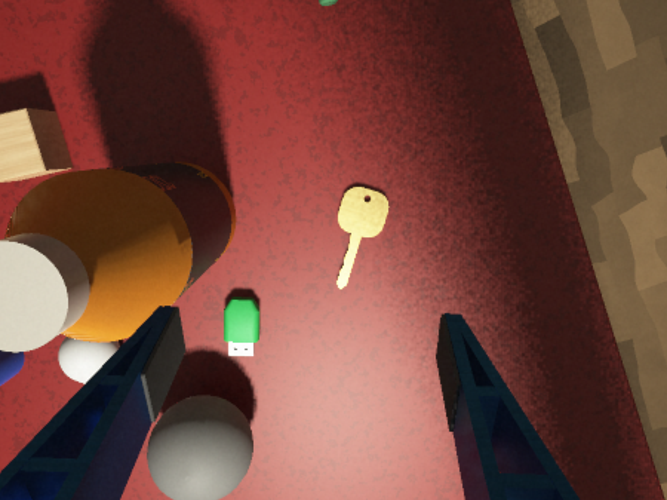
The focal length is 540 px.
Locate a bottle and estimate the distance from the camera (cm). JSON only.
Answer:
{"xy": [95, 254], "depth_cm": 16.3}

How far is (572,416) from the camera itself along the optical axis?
1.079ft

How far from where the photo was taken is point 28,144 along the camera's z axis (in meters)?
0.268

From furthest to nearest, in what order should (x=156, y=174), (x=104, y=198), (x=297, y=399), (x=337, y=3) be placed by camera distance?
(x=297, y=399) → (x=337, y=3) → (x=156, y=174) → (x=104, y=198)

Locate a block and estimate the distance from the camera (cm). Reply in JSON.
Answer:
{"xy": [20, 144], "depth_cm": 26.8}

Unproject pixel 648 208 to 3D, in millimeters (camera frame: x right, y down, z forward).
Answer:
(605, -80, 1039)

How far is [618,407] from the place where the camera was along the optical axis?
1.076 feet

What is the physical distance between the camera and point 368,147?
0.980 ft

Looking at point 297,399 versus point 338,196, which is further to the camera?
point 297,399

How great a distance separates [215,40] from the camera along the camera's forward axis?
0.288 m

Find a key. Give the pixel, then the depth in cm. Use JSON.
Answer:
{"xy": [359, 221], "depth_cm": 30.3}

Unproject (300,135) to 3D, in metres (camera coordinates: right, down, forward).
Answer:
(-0.018, -0.062, 0.297)

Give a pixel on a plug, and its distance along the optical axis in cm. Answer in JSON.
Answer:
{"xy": [242, 325], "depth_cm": 30.6}

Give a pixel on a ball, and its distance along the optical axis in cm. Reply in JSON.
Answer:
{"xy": [200, 450], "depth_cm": 27.4}

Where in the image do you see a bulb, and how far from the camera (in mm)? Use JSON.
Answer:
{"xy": [85, 356], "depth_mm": 288}

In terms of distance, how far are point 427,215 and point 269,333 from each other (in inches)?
4.48

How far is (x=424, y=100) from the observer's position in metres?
0.294

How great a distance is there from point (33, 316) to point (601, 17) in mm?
1093

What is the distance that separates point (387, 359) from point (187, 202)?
16.0 centimetres

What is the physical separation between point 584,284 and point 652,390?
3.221 ft

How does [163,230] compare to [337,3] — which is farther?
[337,3]

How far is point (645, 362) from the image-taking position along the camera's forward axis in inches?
43.18

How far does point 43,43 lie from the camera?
0.288 m
